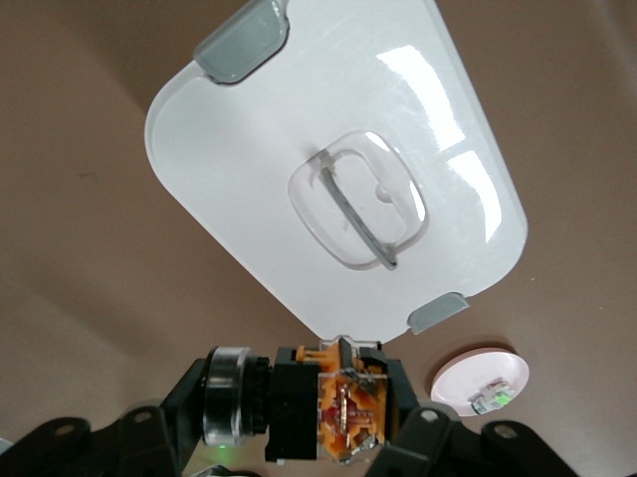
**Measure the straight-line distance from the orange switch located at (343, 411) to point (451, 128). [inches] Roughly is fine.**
~9 inches

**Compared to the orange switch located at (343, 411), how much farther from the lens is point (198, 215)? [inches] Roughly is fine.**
~7 inches

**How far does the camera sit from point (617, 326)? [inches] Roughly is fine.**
~27 inches

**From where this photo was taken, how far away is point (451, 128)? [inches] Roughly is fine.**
~12 inches

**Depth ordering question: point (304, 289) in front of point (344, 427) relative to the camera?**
No

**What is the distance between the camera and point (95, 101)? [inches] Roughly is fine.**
~16 inches

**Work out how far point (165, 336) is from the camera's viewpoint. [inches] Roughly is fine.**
~23 inches

